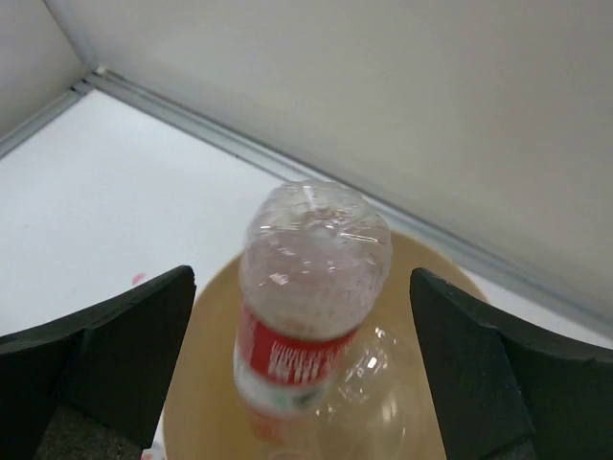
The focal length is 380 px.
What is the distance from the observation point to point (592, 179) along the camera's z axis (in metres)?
0.390

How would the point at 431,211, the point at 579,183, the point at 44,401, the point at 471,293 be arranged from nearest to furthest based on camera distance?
the point at 44,401 → the point at 471,293 → the point at 579,183 → the point at 431,211

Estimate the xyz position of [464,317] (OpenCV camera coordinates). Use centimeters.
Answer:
(3.8, 2.3, 9.5)

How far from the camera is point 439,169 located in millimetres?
498

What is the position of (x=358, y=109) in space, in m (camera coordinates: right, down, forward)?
(0.058, -0.155, 0.495)

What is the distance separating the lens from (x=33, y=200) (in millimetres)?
610

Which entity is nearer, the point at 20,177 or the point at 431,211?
the point at 431,211

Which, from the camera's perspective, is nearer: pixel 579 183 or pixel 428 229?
pixel 579 183

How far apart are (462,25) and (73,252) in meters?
0.589

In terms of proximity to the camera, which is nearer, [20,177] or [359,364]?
[359,364]

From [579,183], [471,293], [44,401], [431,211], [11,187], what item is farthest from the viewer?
[11,187]

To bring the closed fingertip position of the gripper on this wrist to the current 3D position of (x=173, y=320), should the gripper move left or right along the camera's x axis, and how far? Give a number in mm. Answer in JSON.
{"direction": "left", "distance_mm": 42}

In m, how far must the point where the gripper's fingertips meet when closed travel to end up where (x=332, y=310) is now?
0.028

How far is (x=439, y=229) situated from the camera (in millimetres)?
586

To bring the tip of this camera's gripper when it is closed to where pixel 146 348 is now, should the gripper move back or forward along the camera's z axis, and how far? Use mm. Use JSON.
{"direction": "back", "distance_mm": 42}

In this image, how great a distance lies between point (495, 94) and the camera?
37.7 cm

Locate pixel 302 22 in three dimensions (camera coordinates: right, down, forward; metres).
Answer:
(-0.015, -0.239, 0.436)

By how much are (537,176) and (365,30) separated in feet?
0.831

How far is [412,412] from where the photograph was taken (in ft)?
1.212

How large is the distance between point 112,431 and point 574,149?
44.2 cm

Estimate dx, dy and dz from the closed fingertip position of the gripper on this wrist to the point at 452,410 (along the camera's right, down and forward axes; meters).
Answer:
(0.044, 0.032, -0.046)

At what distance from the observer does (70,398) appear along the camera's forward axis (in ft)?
0.245

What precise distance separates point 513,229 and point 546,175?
0.362ft

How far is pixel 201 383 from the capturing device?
286 millimetres

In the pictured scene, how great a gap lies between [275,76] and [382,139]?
0.176 m

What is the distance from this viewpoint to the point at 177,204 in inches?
23.80

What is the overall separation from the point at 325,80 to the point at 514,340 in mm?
464
